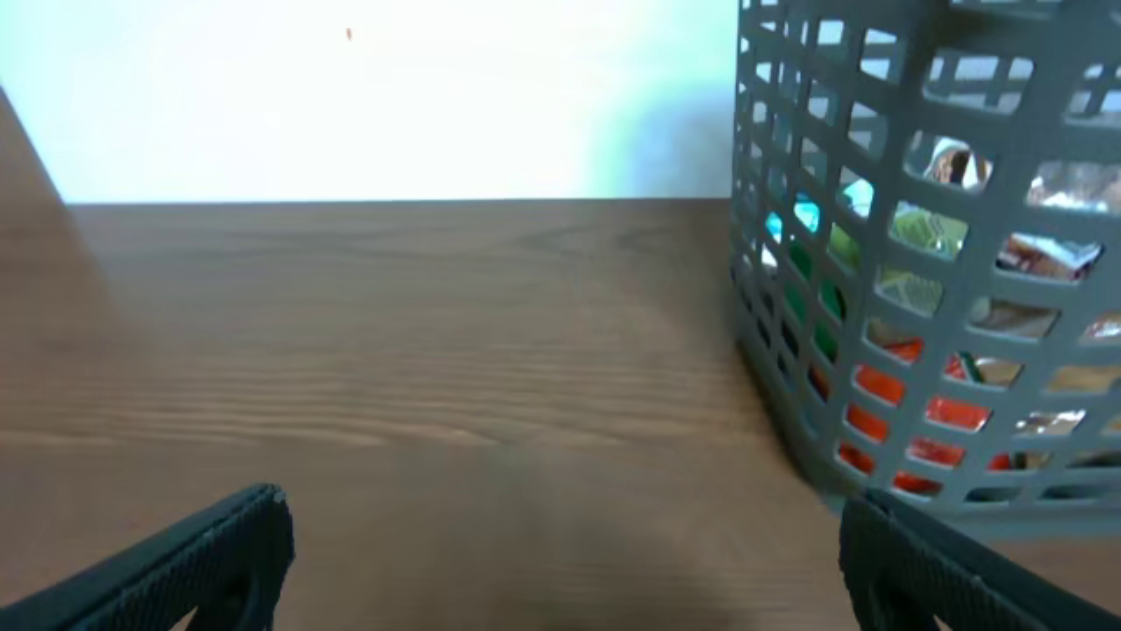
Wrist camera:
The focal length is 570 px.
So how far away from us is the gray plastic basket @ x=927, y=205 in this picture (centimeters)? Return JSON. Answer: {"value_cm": 17.1}
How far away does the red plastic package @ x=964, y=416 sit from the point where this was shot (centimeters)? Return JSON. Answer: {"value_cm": 22.1}
